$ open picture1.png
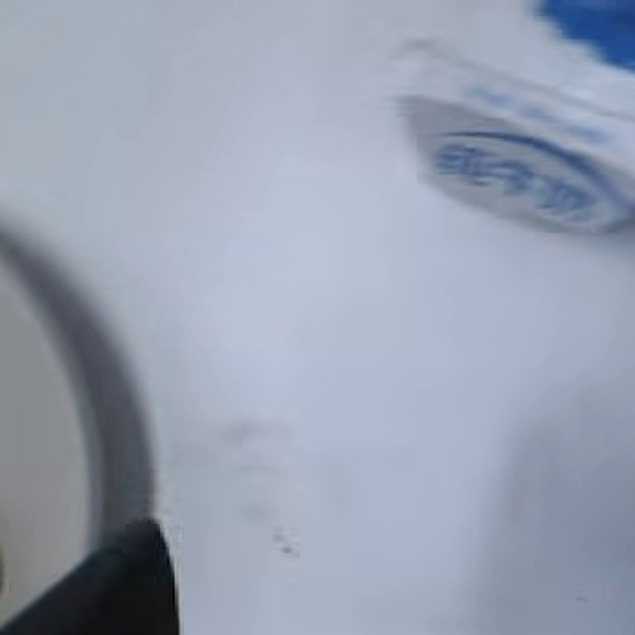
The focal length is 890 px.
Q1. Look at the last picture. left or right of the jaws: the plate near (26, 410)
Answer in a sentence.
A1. To bring the tool in line with the plate near (26, 410), nudge it left.

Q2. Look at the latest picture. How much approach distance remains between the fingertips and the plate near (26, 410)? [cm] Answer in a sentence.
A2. Counting only the direction the gripper points, the plate near (26, 410) is ahead of the jaw tips by 18.7 centimetres.

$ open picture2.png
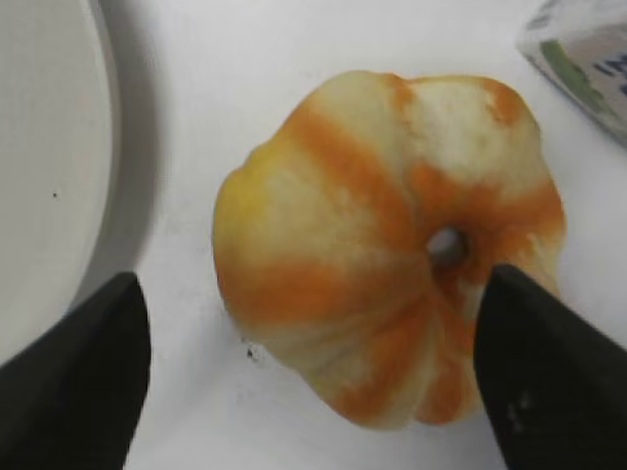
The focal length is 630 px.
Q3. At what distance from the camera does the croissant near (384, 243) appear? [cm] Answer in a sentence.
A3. From where the picture was taken, the croissant near (384, 243) is about 14.7 centimetres away.

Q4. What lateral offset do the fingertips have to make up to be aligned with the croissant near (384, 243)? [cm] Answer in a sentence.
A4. Centering the tool tip on the croissant near (384, 243) calls for a sideways translation of 1.6 centimetres right.

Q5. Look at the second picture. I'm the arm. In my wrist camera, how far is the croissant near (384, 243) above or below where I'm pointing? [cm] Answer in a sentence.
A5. In the wrist view, the vertical jog that puts the tool tip in line with the croissant near (384, 243) is 0.1 centimetres up.

